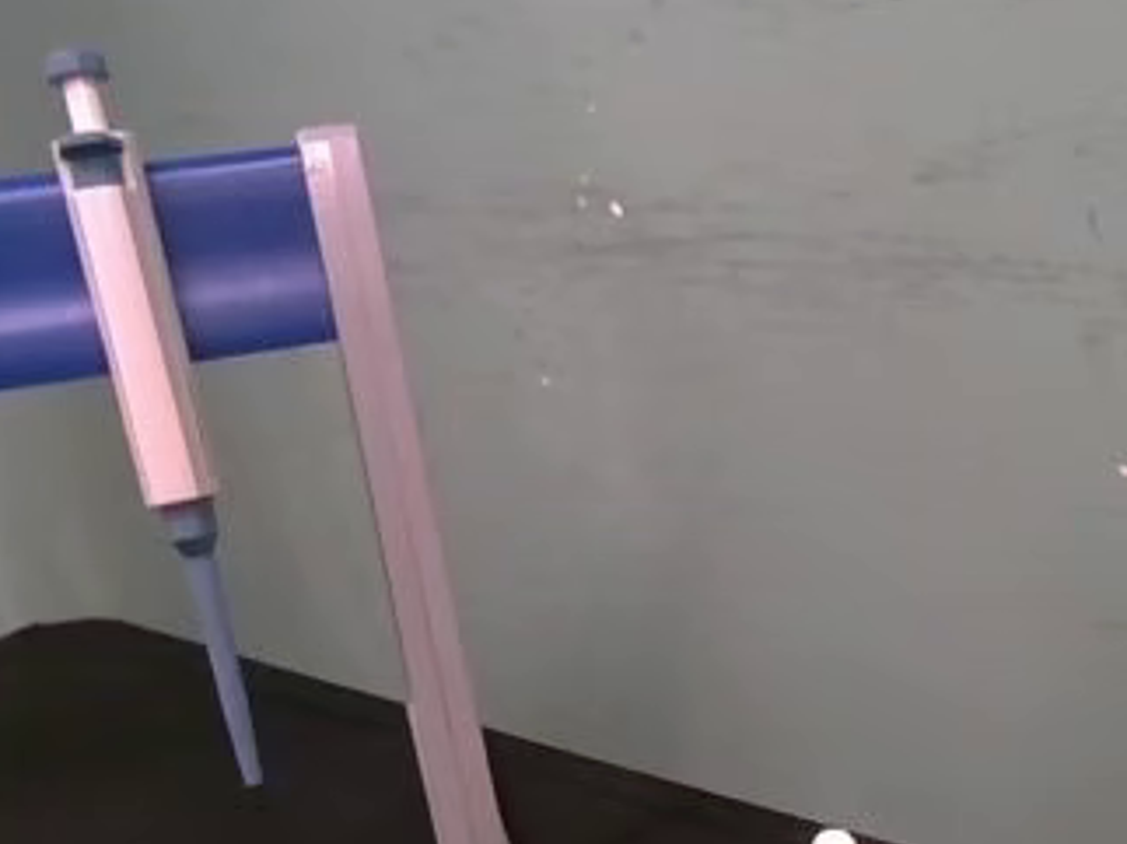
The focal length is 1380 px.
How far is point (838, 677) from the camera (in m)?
0.880
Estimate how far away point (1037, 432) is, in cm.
73.6
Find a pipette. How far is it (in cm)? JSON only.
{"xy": [103, 176], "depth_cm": 43.3}
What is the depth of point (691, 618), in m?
0.933
